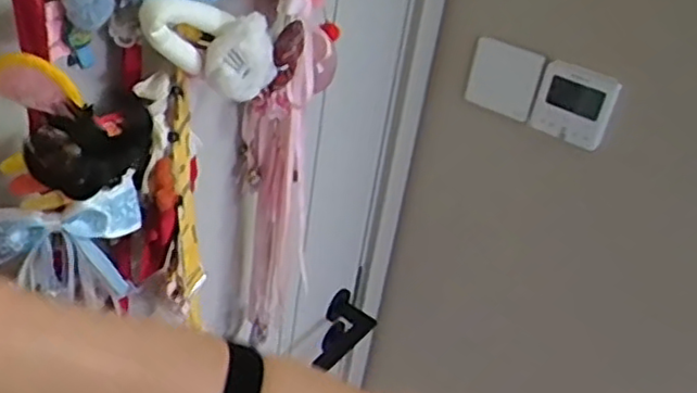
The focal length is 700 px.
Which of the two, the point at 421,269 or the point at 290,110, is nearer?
the point at 290,110

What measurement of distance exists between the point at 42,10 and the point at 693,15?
57.8 centimetres

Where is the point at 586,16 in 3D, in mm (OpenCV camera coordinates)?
(252, -190, 741)

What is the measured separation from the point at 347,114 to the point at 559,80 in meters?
0.27

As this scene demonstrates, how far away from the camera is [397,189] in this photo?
105.4 centimetres

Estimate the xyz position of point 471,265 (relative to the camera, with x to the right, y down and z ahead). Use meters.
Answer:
(0.198, 0.111, 1.129)

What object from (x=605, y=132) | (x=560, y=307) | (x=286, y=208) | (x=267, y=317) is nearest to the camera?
(x=286, y=208)

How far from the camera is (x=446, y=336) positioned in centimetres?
121.0

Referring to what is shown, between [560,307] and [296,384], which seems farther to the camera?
[560,307]

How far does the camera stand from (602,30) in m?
0.76

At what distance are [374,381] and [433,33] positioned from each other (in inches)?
26.34

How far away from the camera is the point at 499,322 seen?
117.8cm

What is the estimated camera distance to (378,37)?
2.781 feet

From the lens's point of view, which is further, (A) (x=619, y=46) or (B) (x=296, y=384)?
(A) (x=619, y=46)

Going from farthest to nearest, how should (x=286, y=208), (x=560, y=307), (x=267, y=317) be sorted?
(x=560, y=307)
(x=267, y=317)
(x=286, y=208)

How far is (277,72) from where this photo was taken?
20.69 inches

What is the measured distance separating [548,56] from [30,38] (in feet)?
2.12

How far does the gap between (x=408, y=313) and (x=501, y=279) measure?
0.593 feet

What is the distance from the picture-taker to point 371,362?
1.27 metres

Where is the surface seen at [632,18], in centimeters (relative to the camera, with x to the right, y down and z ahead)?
(28.8, -18.0, 71.2)

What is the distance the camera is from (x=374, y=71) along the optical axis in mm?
883

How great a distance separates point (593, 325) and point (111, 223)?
0.88 m

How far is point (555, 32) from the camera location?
80.3cm
